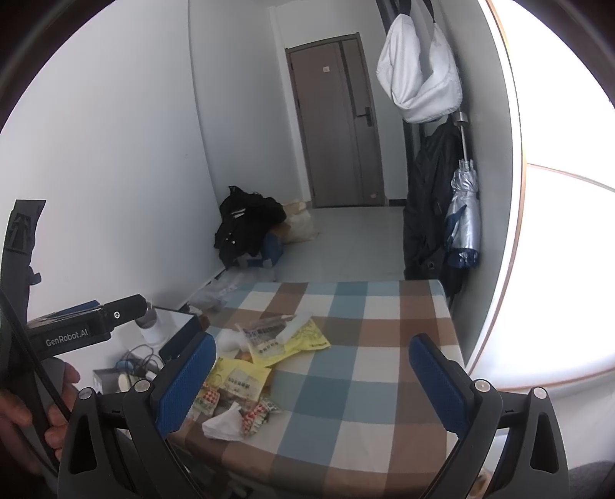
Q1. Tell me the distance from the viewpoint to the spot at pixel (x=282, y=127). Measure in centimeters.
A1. around 211.3 centimeters

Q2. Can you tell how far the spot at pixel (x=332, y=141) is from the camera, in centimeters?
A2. around 228.5 centimeters

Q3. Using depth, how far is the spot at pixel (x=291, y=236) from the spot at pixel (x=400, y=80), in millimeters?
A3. around 1468 millimeters

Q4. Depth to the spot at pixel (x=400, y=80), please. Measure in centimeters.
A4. around 37.4 centimeters

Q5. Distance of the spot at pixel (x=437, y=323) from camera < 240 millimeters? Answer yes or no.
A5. no

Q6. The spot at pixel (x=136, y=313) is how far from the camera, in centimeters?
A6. around 14.6 centimeters

